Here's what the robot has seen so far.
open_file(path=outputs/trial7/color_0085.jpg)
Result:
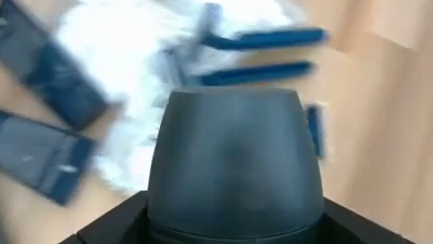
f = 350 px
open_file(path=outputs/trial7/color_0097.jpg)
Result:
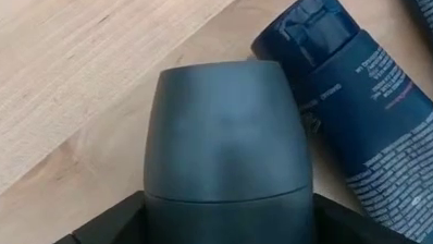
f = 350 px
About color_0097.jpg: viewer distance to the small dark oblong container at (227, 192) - 3 in
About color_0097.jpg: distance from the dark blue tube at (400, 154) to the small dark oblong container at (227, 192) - 2 in
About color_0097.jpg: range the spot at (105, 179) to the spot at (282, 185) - 2 in
